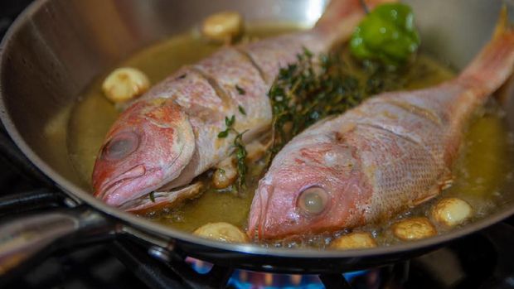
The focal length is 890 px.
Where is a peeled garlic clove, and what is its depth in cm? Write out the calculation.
Position in the image: (221, 233)
Edge pixels: (196, 229), (247, 236)
Size in the image = sqrt((247 - 196)^2 + (236 - 229)^2) = 51 px
True size: about 2.7 cm
Distance from the camera = focal length * true size / size in the image = 890 * 2.7 / 51 = 47.1 cm
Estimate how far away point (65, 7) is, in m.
0.583
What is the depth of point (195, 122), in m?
0.503
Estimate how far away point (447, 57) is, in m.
0.644
